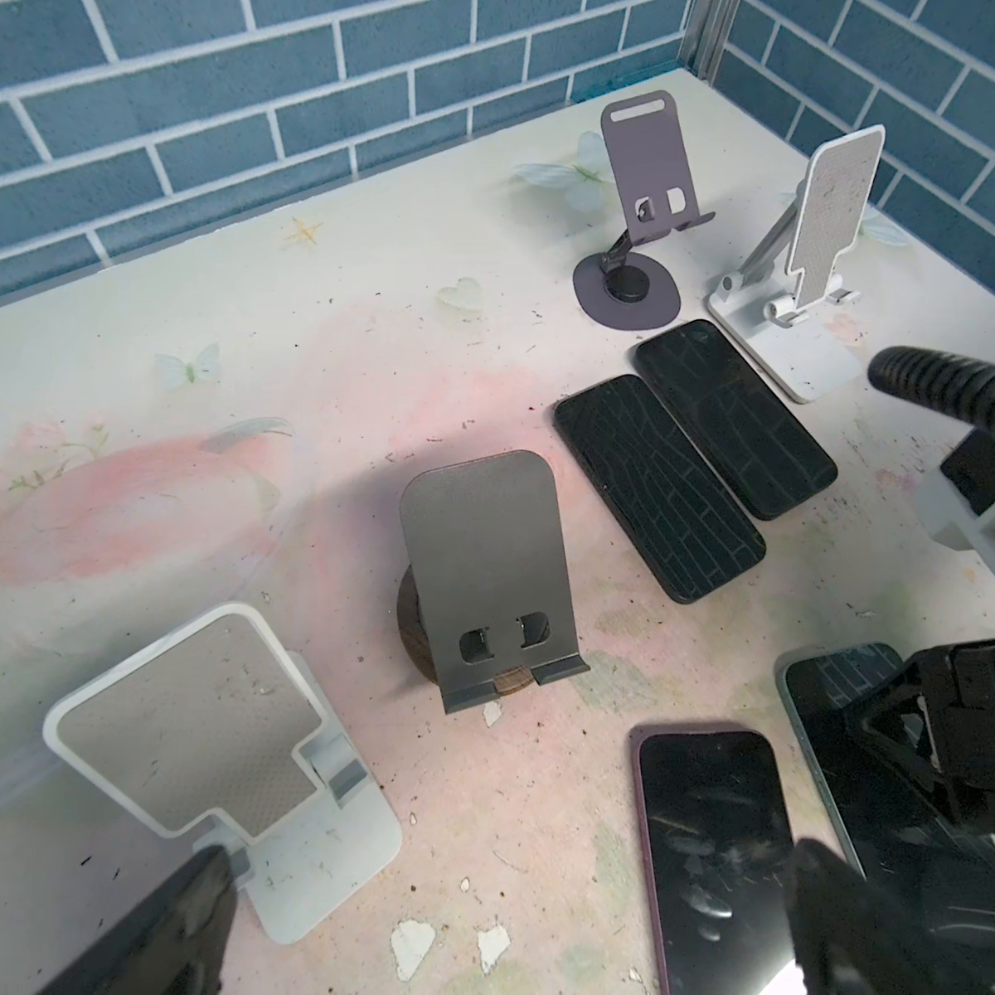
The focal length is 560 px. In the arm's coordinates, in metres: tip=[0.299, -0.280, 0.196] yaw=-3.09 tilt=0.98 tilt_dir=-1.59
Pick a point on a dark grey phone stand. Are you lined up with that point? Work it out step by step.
Dark grey phone stand: pixel (628, 295)
Where the gripper would land if lowered straight down: (468, 859)
Error right in the image ≈ 0.110 m
Error up in the image ≈ 0.347 m
Image right, in the arm's axes = (cos(yaw), sin(yaw)) = (cos(-3.09), sin(-3.09)) = (-0.999, -0.052)
Image up, in the arm's axes = (-sin(yaw), cos(yaw)) = (0.052, -0.999)
Move = error right × image right + error up × image up = 0.110 × (-0.999, -0.052) + 0.347 × (0.052, -0.999) = (-0.092, -0.352) m
New position = tip + move = (0.299, -0.280) + (-0.092, -0.352) = (0.207, -0.632) m
Length of the move = √((-0.092)² + (-0.352)²) = 0.364 m
Lined up (within 0.02 m)? 0.364 ≥ 0.02, so no
